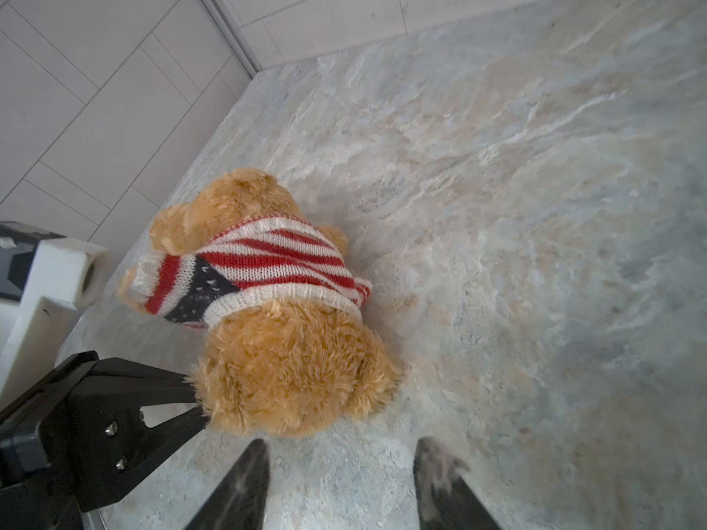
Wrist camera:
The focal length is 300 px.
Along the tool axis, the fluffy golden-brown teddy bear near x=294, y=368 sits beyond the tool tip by sixty-five millimetres.
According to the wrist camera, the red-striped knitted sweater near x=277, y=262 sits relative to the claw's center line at nineteen millimetres up.
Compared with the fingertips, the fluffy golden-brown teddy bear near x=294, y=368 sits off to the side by twenty-one millimetres to the left.
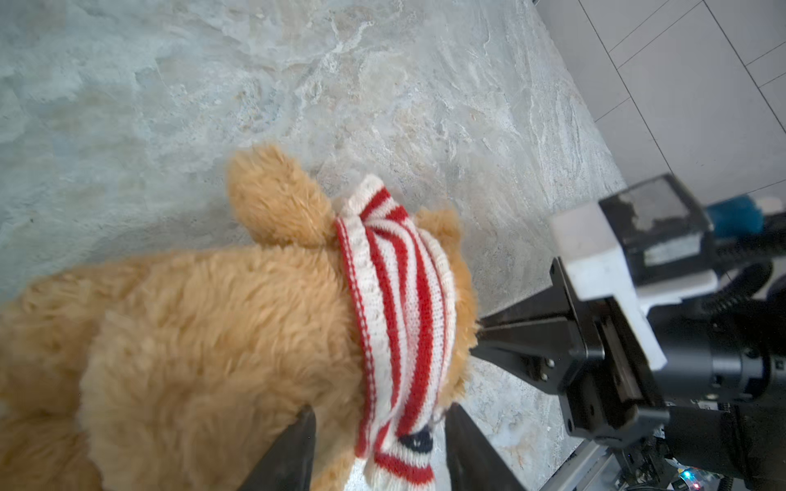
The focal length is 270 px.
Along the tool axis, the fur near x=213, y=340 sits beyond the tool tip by nineteen millimetres.
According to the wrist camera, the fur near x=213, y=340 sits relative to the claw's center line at seventeen millimetres up.
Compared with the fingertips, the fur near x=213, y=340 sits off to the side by sixty-one millimetres to the left.
